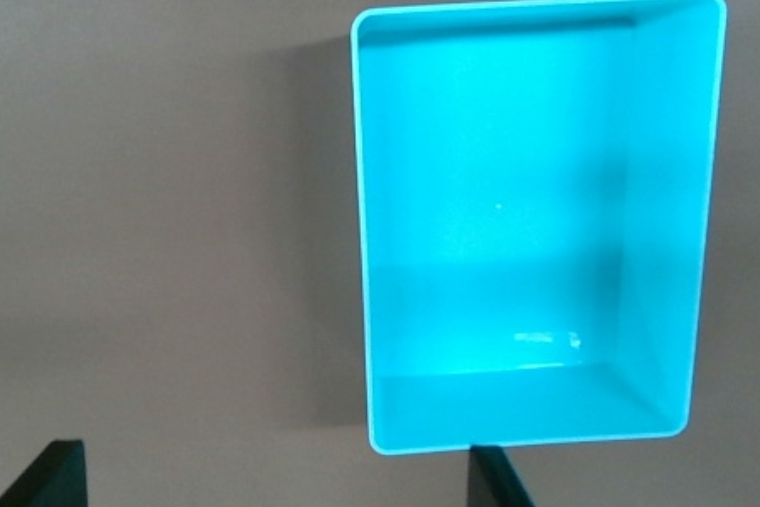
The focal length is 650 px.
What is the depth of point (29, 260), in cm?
48.9
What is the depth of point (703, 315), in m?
0.512
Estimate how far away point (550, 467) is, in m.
0.546
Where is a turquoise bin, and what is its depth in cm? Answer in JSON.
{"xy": [536, 133], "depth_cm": 47.8}
